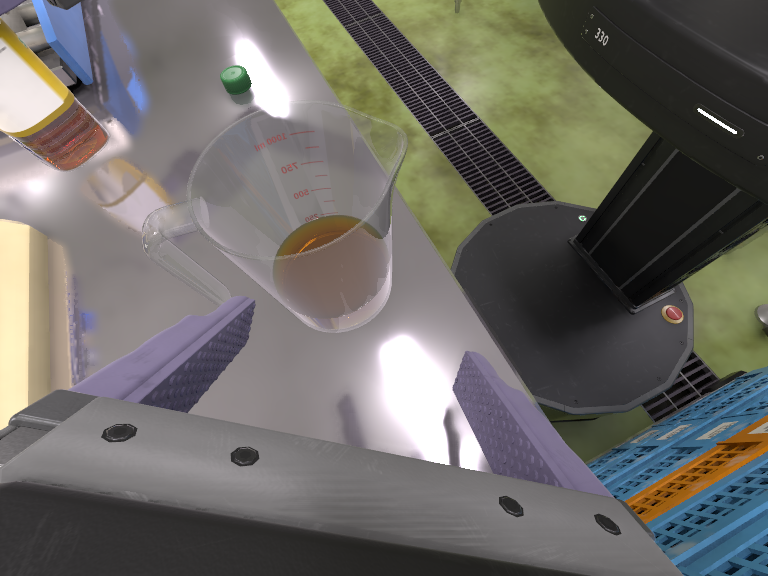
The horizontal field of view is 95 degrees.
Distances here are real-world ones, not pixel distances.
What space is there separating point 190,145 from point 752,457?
784 mm

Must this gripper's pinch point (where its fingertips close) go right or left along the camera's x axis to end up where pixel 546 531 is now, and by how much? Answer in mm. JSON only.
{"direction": "right", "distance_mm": 43}

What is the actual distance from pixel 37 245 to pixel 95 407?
443 millimetres

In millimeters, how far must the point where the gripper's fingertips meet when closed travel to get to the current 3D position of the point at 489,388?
68

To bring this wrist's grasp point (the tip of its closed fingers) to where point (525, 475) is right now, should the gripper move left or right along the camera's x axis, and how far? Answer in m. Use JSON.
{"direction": "right", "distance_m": 0.059}

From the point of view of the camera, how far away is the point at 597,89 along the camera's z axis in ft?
5.087

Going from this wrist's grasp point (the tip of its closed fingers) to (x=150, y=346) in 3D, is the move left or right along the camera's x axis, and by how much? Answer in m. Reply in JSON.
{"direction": "left", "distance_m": 0.058}

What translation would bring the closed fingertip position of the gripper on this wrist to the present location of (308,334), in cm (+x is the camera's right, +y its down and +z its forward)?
(-5.4, 1.1, 12.8)

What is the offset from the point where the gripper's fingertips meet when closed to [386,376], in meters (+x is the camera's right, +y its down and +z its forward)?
(0.015, 0.043, 0.106)

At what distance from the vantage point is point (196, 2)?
1.921ft

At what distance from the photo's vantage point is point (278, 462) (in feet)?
0.202

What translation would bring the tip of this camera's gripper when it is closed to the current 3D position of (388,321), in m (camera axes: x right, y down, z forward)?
(0.017, -0.001, 0.127)

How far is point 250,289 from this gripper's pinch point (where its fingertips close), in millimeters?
194

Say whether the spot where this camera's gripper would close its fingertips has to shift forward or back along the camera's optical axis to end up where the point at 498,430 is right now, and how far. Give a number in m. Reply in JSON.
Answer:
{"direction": "back", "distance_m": 0.048}

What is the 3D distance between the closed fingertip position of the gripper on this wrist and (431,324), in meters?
0.134

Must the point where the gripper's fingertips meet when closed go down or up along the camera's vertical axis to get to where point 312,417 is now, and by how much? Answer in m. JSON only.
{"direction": "down", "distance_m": 0.073}

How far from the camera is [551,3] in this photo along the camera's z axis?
408 millimetres

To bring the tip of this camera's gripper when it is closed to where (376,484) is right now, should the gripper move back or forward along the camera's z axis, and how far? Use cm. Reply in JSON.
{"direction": "back", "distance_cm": 12.0}

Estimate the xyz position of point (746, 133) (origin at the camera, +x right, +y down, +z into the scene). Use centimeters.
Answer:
(28.2, -12.0, 27.2)

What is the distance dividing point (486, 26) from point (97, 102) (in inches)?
77.58
